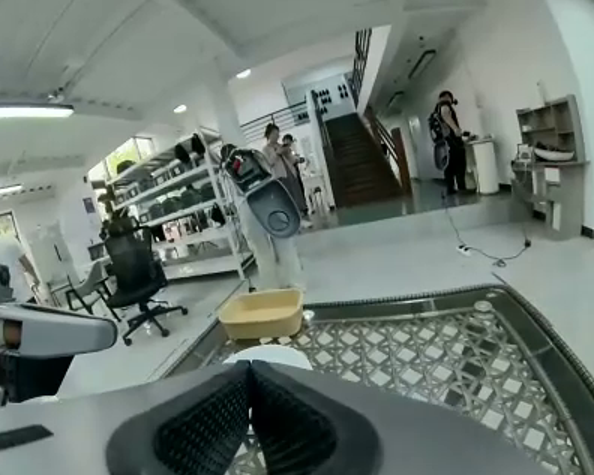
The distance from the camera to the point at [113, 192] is 108.5 inches.
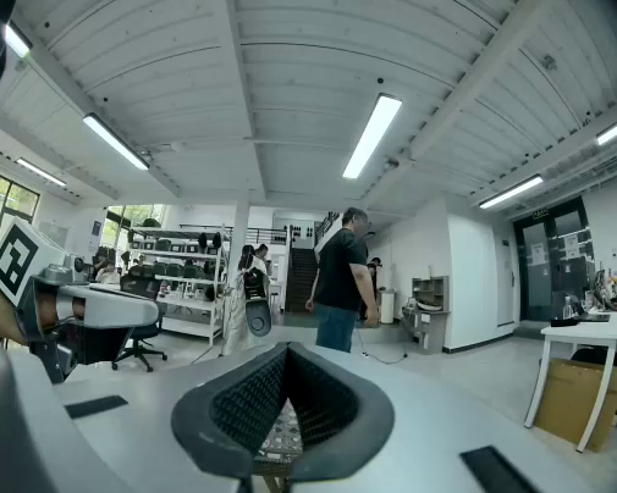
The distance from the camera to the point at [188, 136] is 76.4 inches.
